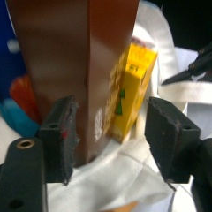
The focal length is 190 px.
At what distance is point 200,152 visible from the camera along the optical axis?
7.3 cm

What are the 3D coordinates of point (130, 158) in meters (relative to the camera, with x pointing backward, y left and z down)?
(-0.146, -0.018, 0.040)

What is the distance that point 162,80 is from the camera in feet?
0.933

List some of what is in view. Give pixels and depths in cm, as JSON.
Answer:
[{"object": "brown box", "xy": [72, 62], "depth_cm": 10.7}]

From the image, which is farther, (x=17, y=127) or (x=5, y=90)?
(x=17, y=127)

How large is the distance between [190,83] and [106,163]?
0.133 meters

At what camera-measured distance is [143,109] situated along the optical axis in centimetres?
24.1

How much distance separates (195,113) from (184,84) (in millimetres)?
77

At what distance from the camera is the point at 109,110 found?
16.8cm

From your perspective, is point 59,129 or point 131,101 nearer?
point 59,129

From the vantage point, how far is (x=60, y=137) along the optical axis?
71mm

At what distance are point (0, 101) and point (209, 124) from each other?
25.2cm

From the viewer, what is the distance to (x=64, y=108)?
8.8 centimetres

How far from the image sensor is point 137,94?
0.170 m

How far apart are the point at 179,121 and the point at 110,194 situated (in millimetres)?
74

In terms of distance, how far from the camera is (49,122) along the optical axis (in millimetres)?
76

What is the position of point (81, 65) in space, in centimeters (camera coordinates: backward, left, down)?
(-10.5, 1.4, -2.2)

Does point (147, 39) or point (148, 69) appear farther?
point (147, 39)
